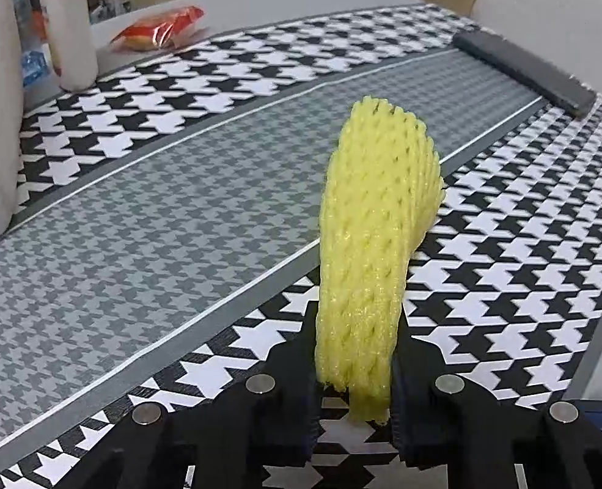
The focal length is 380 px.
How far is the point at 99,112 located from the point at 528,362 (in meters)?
0.288

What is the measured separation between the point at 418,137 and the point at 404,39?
10.22 inches

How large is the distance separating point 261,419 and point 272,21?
369mm

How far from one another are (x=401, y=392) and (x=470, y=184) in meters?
0.153

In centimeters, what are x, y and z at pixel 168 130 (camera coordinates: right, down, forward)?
(-8.2, -6.7, 21.1)

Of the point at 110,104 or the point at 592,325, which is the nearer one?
the point at 592,325

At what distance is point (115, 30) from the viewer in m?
0.318

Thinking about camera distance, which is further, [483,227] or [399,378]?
[483,227]

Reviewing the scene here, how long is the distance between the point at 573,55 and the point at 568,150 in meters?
0.909

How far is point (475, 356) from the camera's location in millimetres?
134

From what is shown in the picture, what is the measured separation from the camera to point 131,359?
128 mm

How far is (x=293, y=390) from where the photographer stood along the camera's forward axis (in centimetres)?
8.4

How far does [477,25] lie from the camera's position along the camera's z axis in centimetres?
40.3

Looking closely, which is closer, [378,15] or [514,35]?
[378,15]

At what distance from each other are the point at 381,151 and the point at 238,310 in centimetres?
8.0

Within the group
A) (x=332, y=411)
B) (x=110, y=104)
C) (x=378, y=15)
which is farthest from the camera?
(x=378, y=15)

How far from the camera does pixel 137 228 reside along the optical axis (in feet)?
0.542

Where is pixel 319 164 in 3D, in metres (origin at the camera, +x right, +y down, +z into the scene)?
(0.009, -0.043, 0.198)

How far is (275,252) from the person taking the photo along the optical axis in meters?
0.162

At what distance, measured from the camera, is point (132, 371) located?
0.408 feet

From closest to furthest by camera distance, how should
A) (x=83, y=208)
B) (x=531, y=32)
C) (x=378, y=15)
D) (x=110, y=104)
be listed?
(x=83, y=208) → (x=110, y=104) → (x=378, y=15) → (x=531, y=32)

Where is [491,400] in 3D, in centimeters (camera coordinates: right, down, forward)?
(4.1, 3.6, 7.1)

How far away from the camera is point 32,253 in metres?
0.152
